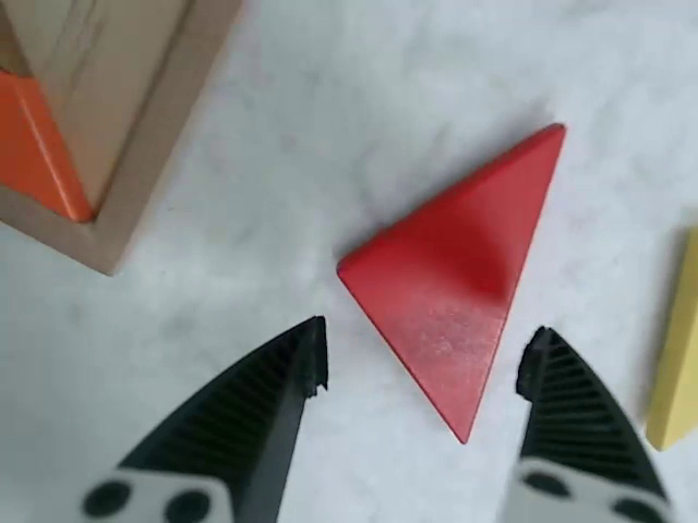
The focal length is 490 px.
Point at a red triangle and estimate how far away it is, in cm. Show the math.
Location: (453, 295)
Edge pixels: (371, 238), (517, 285)
Size in pixels = sqrt((517 - 371)^2 + (285 - 238)^2) = 153 px
Actual size ≈ 4.6 cm
Depth = focal length * actual size / size in pixels = 490 * 4.6 / 153 = 14.7 cm
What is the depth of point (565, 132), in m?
0.135
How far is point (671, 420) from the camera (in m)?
0.155
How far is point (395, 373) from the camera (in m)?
0.162
